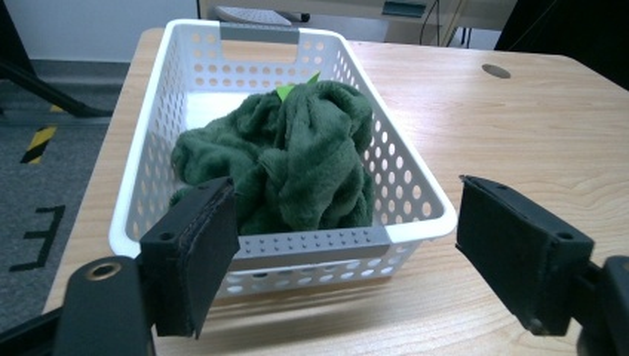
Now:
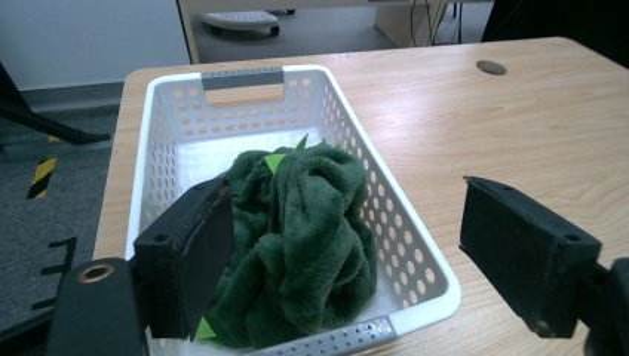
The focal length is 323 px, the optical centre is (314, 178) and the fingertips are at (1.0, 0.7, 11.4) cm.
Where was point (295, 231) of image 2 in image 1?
[301, 140]
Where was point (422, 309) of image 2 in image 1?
[417, 226]
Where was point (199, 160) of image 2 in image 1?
[207, 107]
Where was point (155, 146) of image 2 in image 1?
[164, 89]
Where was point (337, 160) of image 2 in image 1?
[347, 90]
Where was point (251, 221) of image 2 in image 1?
[255, 151]
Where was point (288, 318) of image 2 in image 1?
[285, 220]
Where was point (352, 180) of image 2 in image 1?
[360, 108]
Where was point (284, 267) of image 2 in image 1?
[286, 174]
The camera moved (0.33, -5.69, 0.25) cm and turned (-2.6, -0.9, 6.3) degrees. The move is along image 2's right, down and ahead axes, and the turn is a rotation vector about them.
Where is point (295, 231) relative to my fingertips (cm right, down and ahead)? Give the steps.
In image 1: (301, 140)
Lens distortion: small
Corrected for the turn = (301, 140) rotated by (2.6, 0.9, -6.3) degrees = (301, 126)
Shift in y = 126 - 231 = -105 px
Pixels from centre = 126 - 178 = -52 px
Depth = (focal length * move down - pixels from centre * move ahead) / shift = (323 * (-5.69) - (-52) * 0.25) / (-105) = (-1837.87 - (-13)) / (-105) = -1824.87 / (-105) = 17.4 cm
Right of the camera = (x - centre x) * depth / focal length = (295 - 314) * 17.4 / 323 = -1.0 cm
Down from the camera = (y - centre y) * depth / focal length = (231 - 178) * 17.4 / 323 = 2.9 cm
Offset = (right, down, depth) - fingertips = (-1.0, 2.9, 17.4) - (1.0, 0.7, 11.4) = (-2.0, 2.2, 6.0) cm
Between the fingers? no
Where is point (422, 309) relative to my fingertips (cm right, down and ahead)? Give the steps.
In image 1: (417, 226)
Lens distortion: small
Corrected for the turn = (417, 226) rotated by (2.6, 0.9, -6.3) degrees = (426, 200)
Shift in y = 200 - 309 = -109 px
Pixels from centre = 200 - 178 = 22 px
Depth = (focal length * move down - pixels from centre * move ahead) / shift = (323 * (-5.69) - 22 * 0.25) / (-109) = (-1837.87 - 5.5) / (-109) = -1843.37 / (-109) = 16.9 cm
Right of the camera = (x - centre x) * depth / focal length = (422 - 314) * 16.9 / 323 = 5.7 cm
Down from the camera = (y - centre y) * depth / focal length = (309 - 178) * 16.9 / 323 = 6.9 cm
Offset = (right, down, depth) - fingertips = (5.7, 6.9, 16.9) - (1.0, 0.7, 11.4) = (4.7, 6.2, 5.5) cm
Between the fingers? no
